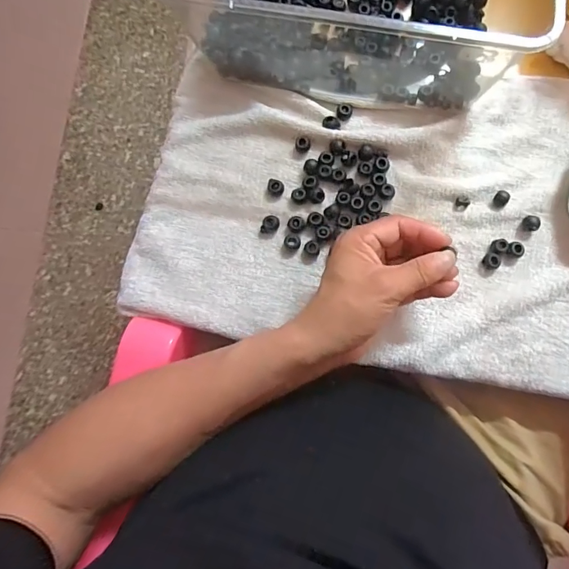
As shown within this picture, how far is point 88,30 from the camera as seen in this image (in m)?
1.03

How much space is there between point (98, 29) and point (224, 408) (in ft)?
3.51

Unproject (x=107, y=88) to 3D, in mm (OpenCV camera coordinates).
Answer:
(-407, -463, 1005)

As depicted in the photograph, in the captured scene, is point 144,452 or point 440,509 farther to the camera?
point 440,509

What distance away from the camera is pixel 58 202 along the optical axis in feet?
3.19

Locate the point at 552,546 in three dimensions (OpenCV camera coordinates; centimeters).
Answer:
(24.7, 23.6, 39.0)

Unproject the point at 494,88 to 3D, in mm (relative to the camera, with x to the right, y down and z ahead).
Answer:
(213, -198, 389)

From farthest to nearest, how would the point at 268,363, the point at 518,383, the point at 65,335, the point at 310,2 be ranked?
the point at 65,335 → the point at 310,2 → the point at 518,383 → the point at 268,363

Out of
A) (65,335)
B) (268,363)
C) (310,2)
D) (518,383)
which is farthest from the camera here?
(65,335)

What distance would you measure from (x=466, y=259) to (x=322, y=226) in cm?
13.9

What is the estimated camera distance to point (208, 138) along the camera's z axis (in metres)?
0.42

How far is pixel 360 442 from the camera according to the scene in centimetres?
40.1

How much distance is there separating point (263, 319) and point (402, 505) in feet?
0.67

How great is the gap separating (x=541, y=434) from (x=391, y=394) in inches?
5.79

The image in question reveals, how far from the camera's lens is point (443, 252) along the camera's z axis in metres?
0.31

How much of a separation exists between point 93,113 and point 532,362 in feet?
3.32

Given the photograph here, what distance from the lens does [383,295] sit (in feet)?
0.97

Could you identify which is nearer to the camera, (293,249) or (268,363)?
(268,363)

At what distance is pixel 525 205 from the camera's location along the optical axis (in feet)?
1.25

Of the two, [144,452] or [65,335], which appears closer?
[144,452]

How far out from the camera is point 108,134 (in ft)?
3.22

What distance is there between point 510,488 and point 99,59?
113.8 cm

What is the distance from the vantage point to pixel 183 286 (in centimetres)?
40.5
